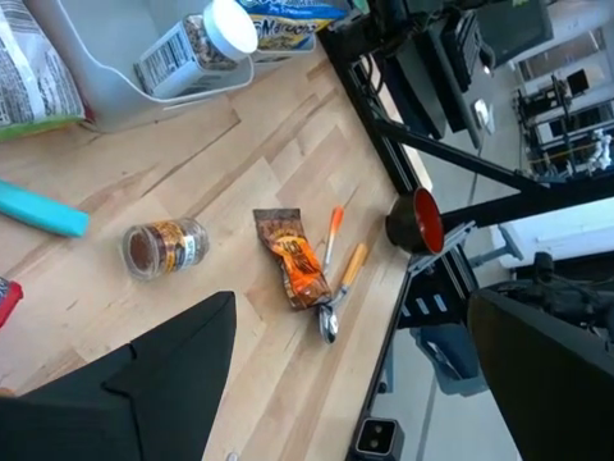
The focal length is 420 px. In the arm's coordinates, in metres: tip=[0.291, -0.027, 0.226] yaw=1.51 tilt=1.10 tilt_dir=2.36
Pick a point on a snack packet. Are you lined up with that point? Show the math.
Snack packet: pixel (293, 256)
Where the gripper would land if lowered straight down: (17, 358)
Offset right in the image ≈ 0.235 m
Offset up in the image ≈ 0.125 m
Image right, in the arm's axes = (cos(yaw), sin(yaw)) = (cos(1.51), sin(1.51)) = (0.061, 0.998)
Image up, in the arm's axes = (-sin(yaw), cos(yaw)) = (-0.998, 0.061)
Move = offset right × image right + offset up × image up = 0.235 × (0.061, 0.998) + 0.125 × (-0.998, 0.061) = (-0.110, 0.242) m
Target = tip + move = (0.291, -0.027) + (-0.110, 0.242) = (0.181, 0.215) m
Distance to move = √((-0.110)² + 0.242²) = 0.266 m
Lined up (within 0.02 m)? 0.266 ≥ 0.02, so no
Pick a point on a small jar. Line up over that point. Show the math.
Small jar: pixel (164, 243)
Where the gripper would land if lowered straight down: (17, 358)
Offset right in the image ≈ 0.063 m
Offset up in the image ≈ 0.083 m
Image right, in the arm's axes = (cos(yaw), sin(yaw)) = (cos(1.51), sin(1.51)) = (0.061, 0.998)
Image up, in the arm's axes = (-sin(yaw), cos(yaw)) = (-0.998, 0.061)
Move = offset right × image right + offset up × image up = 0.063 × (0.061, 0.998) + 0.083 × (-0.998, 0.061) = (-0.079, 0.068) m
Target = tip + move = (0.291, -0.027) + (-0.079, 0.068) = (0.212, 0.041) m
Distance to move = √((-0.079)² + 0.068²) = 0.104 m
Lined up to begin with (within 0.02 m)? 0.104 ≥ 0.02, so no
